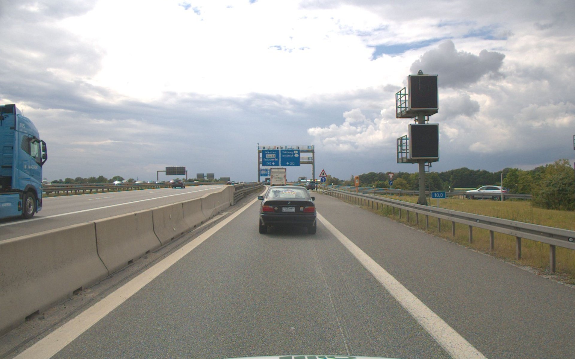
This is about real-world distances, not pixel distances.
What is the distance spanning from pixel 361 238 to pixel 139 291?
24.9 feet

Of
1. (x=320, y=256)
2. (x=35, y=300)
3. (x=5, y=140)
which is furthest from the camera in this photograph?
(x=5, y=140)

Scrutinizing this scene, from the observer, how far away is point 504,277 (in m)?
7.91

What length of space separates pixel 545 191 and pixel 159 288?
34.1 m

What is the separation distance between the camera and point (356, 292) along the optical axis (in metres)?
6.74

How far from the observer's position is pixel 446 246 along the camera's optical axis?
1188 centimetres

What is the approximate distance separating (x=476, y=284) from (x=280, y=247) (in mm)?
4884

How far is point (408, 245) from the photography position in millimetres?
11756

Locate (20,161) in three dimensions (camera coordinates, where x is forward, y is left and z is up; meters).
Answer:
(17.20, 9.68, 0.49)

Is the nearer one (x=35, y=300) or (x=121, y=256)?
(x=35, y=300)

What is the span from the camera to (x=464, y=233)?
1408 cm

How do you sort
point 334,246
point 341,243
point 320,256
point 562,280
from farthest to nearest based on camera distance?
point 341,243 > point 334,246 > point 320,256 > point 562,280

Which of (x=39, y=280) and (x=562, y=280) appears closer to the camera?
(x=39, y=280)

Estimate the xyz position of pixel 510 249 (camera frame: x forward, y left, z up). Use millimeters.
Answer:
(11318, -5112, -1628)

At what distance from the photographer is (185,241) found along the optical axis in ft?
39.6

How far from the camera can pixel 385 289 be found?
6.90 m

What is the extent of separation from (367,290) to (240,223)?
35.2 ft

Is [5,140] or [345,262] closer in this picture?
[345,262]

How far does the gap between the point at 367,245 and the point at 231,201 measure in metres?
18.0

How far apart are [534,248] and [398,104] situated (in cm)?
1514

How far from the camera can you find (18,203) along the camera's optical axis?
17.1 m

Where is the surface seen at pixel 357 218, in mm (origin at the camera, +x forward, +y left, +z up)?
(20099, -2716, -1667)

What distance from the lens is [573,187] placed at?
33.0 meters
